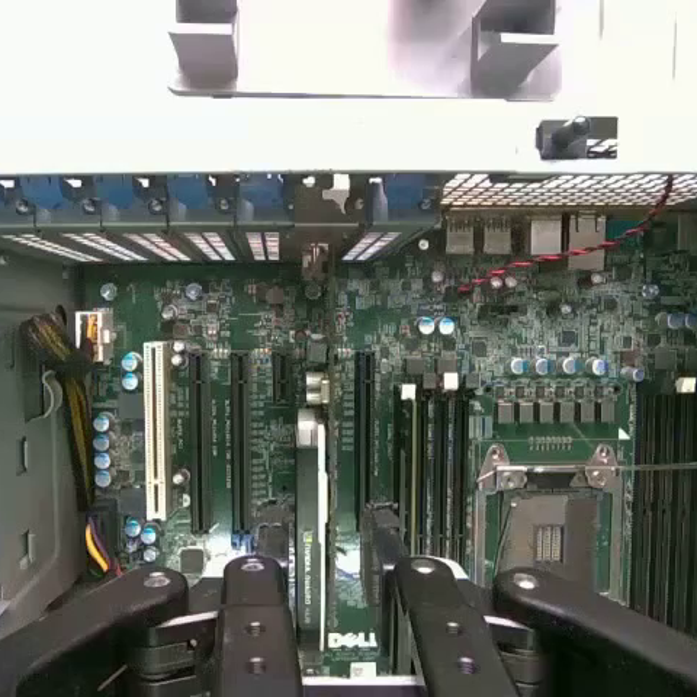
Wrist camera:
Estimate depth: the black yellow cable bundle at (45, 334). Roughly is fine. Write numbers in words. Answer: Eight inches
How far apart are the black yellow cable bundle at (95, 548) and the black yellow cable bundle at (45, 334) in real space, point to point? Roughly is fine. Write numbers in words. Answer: Four inches
